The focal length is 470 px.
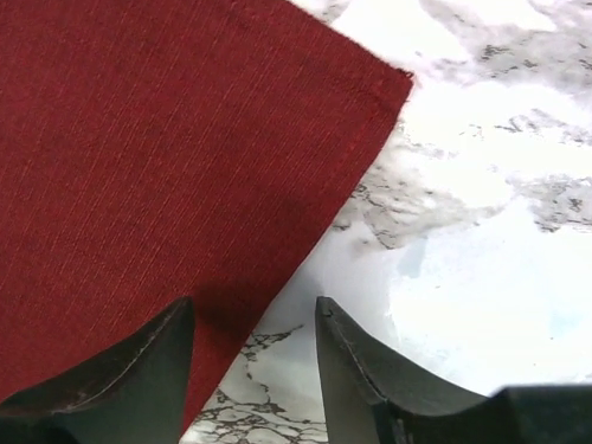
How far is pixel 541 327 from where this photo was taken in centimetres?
14.8

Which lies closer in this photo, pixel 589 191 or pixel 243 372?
pixel 589 191

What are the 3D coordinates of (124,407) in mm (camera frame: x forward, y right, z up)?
(77, -30, -32)

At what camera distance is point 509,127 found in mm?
133

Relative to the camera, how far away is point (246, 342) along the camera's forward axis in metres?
0.157

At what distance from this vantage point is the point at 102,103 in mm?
139

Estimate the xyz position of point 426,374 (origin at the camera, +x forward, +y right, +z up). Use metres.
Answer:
(0.085, 0.024, -0.028)

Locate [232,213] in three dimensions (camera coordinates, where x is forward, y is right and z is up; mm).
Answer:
(145, -20, 3)

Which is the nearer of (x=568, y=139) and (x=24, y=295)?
(x=568, y=139)

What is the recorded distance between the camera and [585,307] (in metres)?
0.145

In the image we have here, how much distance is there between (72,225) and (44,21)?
2.43 inches

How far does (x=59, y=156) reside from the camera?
0.145 meters

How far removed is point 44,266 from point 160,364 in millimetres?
79

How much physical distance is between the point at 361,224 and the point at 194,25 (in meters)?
0.075

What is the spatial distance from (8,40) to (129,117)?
0.139ft

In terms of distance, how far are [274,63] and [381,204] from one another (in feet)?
0.168

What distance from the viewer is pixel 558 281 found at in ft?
0.471

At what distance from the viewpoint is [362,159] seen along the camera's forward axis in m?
0.138

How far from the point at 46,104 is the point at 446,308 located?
0.140 metres

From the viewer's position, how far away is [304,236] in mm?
145
